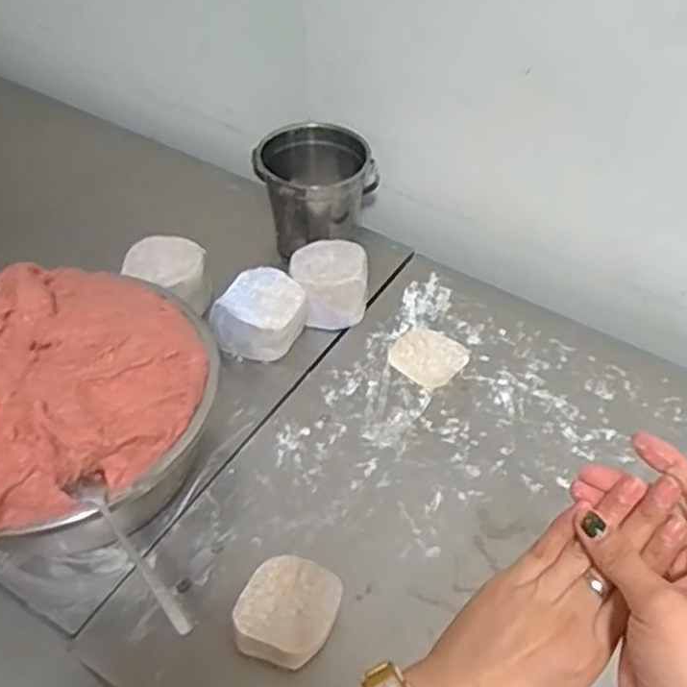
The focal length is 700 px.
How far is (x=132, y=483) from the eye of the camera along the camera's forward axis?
563 millimetres

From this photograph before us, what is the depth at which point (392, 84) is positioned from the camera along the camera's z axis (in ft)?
2.864

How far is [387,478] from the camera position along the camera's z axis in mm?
709

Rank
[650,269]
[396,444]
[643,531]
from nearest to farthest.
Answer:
1. [643,531]
2. [396,444]
3. [650,269]

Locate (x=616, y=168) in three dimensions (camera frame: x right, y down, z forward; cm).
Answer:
(31.9, -20.3, 81.5)

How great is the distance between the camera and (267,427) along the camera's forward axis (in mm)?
749

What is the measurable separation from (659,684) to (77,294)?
54.5 cm

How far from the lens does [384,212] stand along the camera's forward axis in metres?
0.958

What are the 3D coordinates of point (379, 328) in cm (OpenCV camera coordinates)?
(4.4, -1.7, 84.5)

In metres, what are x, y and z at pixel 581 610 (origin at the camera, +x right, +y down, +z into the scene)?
(0.119, 0.134, 0.340)

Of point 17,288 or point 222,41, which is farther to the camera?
point 222,41

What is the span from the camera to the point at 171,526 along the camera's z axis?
0.675 m

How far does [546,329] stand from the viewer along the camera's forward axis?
841 mm

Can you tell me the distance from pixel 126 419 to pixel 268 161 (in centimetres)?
43.5

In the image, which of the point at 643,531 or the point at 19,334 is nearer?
the point at 643,531

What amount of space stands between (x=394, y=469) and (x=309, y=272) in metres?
0.246

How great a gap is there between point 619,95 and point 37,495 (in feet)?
2.322

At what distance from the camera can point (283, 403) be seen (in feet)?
2.520

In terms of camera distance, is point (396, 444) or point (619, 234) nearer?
point (396, 444)

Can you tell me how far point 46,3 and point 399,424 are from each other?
1302 millimetres

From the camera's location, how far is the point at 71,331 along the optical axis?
1.964 ft

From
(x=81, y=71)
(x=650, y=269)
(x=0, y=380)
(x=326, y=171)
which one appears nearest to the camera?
(x=0, y=380)

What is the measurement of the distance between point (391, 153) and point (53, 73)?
103.1cm
